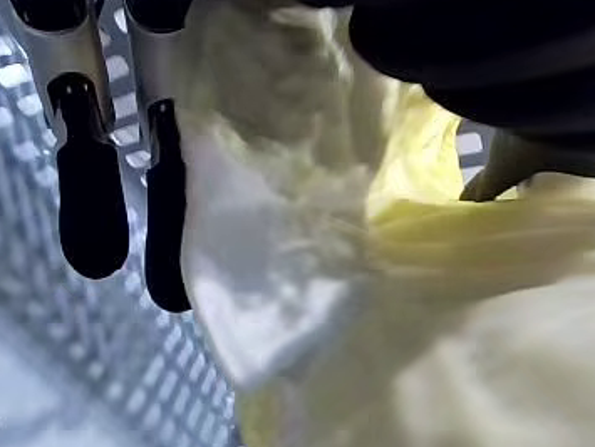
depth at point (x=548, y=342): 0.070 m.
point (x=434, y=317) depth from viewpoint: 0.083 m.
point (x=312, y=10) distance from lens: 0.074 m.
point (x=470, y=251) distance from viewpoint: 0.088 m.
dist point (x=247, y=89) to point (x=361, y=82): 0.018 m.
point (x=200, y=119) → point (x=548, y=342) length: 0.058 m.
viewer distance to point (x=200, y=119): 0.076 m.
